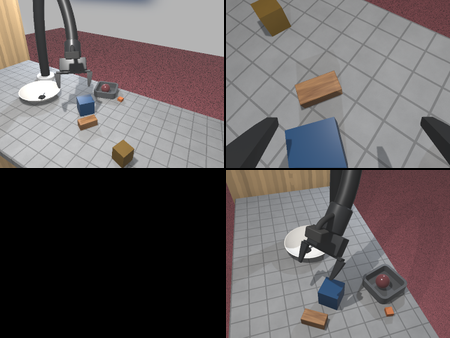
> Please tell me the depth of the block at x=315, y=153 as seen from the camera. (Unit: inches) No need to be exact.
Estimated at 6 in.
> What is the direct line distance between the block at x=315, y=153 and the surface at x=315, y=29 (inches)? No need to be exact.
I get 9 in.
> What's the range from the camera to the surface at x=228, y=89 (inches)? No need to be exact.
Its depth is about 10 in.
> What's the camera's distance to the surface at x=294, y=147 (inches)? No need to be exact.
Roughly 6 in from the viewpoint.
> Which sits in front relative to the camera, the surface at x=273, y=38 or the surface at x=263, y=108?
The surface at x=263, y=108, it seems.
> how far is it the surface at x=263, y=108 to the surface at x=310, y=12
(Unit: inches) No need to be exact.
Roughly 8 in in a straight line.
> what depth is the surface at x=367, y=15 at
(Unit: inches) No need to be exact.
The camera is 11 in from the surface at x=367, y=15.
> Give me the range from the camera to the surface at x=315, y=29. (Unit: inches) No need to be exact.
Depth: 11 in.
